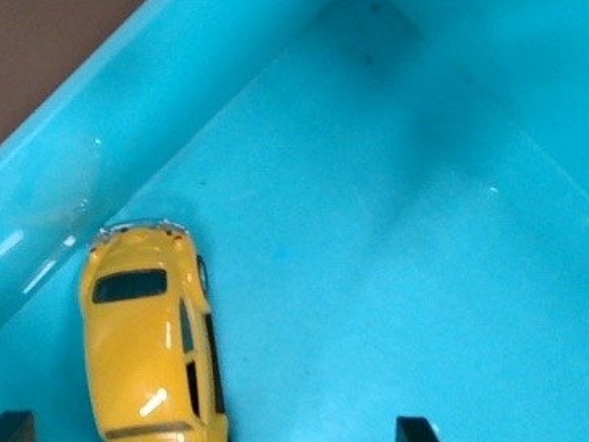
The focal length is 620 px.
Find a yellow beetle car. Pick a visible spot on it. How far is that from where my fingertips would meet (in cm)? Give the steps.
Where the fingertips would meet: at (220, 430), depth ≈ 16.4 cm
Yellow beetle car: at (154, 371), depth ≈ 20.4 cm
Forward = object depth − fingertip depth = 20.4 − 16.4 = 4.0 cm
Right of the fingertips ≈ -2.4 cm
Down from the fingertips ≈ -0.5 cm
Total distance = √(forward² + right² + down²) = √(4.0² + (-2.4)² + (-0.5)²) = 4.7 cm
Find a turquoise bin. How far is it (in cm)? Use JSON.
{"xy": [226, 31], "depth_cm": 18.8}
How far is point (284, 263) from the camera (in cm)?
24.1
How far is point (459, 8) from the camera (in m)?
0.213
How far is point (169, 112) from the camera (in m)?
0.207
